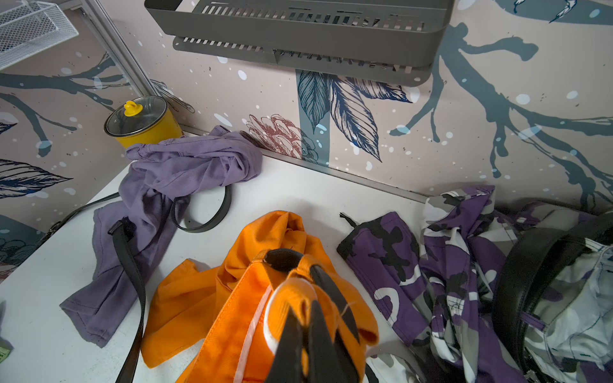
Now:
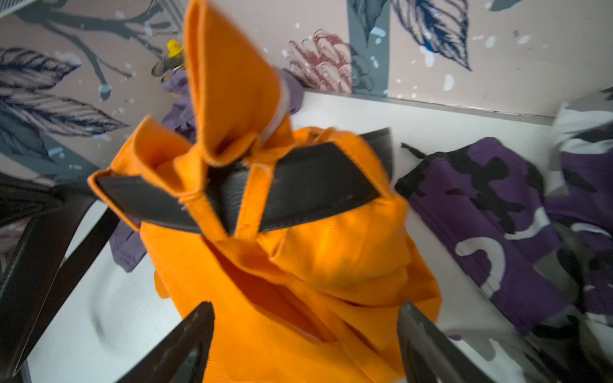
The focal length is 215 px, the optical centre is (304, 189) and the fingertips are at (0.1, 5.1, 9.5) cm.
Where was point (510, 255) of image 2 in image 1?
[401, 297]
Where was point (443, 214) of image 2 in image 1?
[366, 270]
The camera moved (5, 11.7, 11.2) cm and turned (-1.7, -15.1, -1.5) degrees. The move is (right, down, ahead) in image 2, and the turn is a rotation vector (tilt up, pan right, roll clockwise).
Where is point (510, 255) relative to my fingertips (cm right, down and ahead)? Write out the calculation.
Match in image 1: (401, 297)
Lens distortion: small, but non-square pixels can throw off triangulation
Depth ~ 23.6 cm
Right of the camera ~ 22.7 cm
Down from the camera ~ 6.8 cm
From the fingertips = (right, down, depth) - fingertips = (22.7, 6.8, 23.6) - (0.1, 5.1, 9.5) = (22.6, 1.7, 14.1) cm
Is that point where the fingertips would close? no
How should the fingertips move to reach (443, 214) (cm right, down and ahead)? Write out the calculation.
Match in image 1: (366, 270)
Lens distortion: small, but non-square pixels can throw off triangulation
Depth ~ 28.7 cm
Right of the camera = (x - centre x) * depth / focal length = (443 - 304) * 28.7 / 215 = 18.6 cm
Down from the camera = (y - centre y) * depth / focal length = (214 - 189) * 28.7 / 215 = 3.3 cm
From the fingertips = (right, down, depth) - fingertips = (18.6, 3.3, 28.7) - (0.1, 5.1, 9.5) = (18.5, -1.8, 19.2) cm
Is that point where the fingertips would close? no
